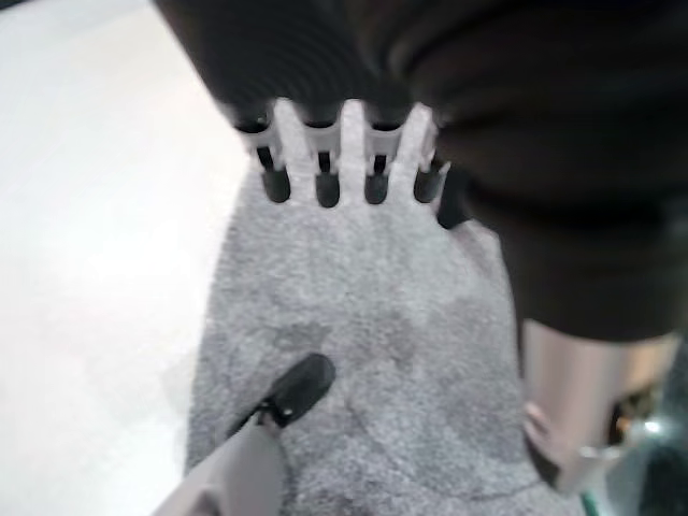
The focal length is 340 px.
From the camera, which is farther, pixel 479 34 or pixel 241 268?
pixel 241 268

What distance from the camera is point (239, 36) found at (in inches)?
2.21

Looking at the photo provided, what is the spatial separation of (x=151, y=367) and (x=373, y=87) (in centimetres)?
62.8

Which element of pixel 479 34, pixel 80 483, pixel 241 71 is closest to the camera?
pixel 479 34

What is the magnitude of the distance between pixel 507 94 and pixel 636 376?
6.2 centimetres

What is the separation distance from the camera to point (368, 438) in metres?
0.546

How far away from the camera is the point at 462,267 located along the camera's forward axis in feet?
2.099

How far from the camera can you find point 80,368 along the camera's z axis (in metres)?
0.548

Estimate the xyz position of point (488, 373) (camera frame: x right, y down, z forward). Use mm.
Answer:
(235, 173, 592)

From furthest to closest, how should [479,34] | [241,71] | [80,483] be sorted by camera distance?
[80,483], [241,71], [479,34]

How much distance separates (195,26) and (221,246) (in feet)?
1.980

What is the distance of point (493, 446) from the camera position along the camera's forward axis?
0.560 m

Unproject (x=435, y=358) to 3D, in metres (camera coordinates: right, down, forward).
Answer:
(0.142, 0.146, 0.591)

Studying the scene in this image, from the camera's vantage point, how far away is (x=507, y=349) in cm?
60.6

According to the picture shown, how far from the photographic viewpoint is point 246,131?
4.31 inches

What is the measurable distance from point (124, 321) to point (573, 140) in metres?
0.687

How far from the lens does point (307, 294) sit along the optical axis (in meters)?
0.602

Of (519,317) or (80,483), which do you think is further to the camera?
(80,483)

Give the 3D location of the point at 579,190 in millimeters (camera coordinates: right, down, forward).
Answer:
(30, -12, 45)

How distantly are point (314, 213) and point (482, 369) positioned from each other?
1.385 feet

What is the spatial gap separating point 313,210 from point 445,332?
0.340 meters

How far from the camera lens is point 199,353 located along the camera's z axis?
0.565m

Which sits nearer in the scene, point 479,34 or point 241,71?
point 479,34
